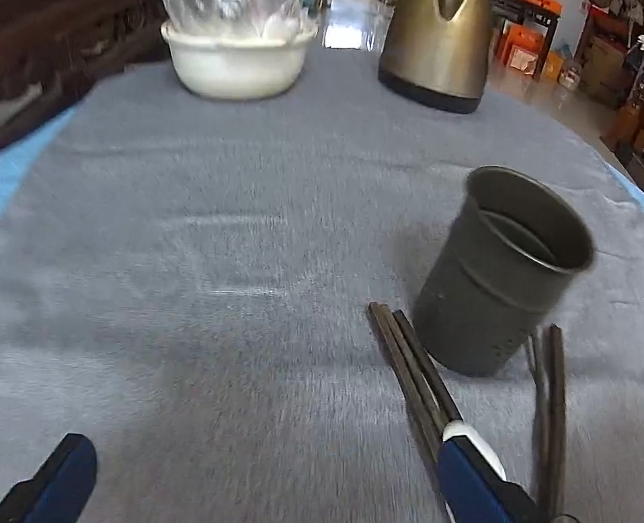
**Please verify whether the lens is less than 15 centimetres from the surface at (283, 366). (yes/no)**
No.

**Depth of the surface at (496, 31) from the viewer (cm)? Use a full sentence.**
The surface at (496, 31) appears at a camera distance of 353.5 centimetres.

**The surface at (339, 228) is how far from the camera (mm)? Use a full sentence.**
The distance from the camera to the surface at (339, 228) is 311 millimetres.

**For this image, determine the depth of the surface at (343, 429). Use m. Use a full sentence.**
From the viewpoint of this photo, the surface at (343, 429) is 0.202 metres away.

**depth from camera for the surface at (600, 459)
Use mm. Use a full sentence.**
Relative to the camera, the surface at (600, 459) sits at a depth of 208 millimetres.

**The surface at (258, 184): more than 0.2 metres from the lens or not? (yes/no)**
Yes.

